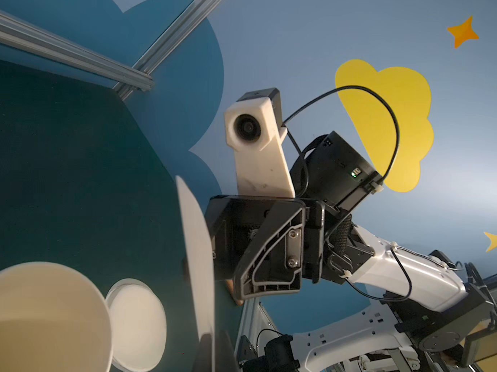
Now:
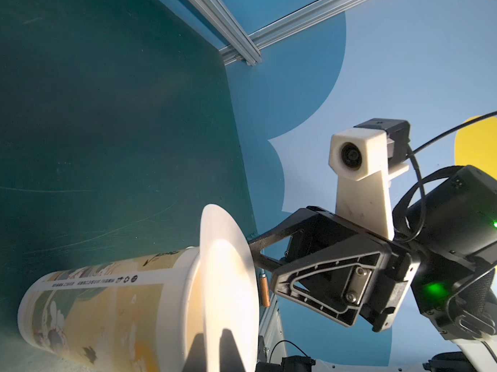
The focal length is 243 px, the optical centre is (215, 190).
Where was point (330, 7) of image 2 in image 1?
[193, 17]
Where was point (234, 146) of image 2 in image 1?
[157, 169]
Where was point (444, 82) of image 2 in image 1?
[307, 46]
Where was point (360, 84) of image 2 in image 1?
[244, 72]
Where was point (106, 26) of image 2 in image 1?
out of view
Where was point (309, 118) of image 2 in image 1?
[215, 117]
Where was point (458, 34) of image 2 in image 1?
[300, 4]
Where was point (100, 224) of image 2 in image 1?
out of view
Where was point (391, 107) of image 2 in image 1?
[276, 82]
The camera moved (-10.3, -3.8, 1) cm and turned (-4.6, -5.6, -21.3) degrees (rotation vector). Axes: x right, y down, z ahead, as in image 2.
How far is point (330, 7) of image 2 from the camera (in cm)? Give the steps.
Same point in image 1: (193, 17)
Lens distortion: small, but non-square pixels can throw off triangulation
Depth by eye ≈ 53.8 cm
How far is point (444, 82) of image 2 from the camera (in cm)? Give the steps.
Same point in image 1: (307, 46)
Lens distortion: small, but non-square pixels can throw off triangulation
Depth by eye ≈ 50.9 cm
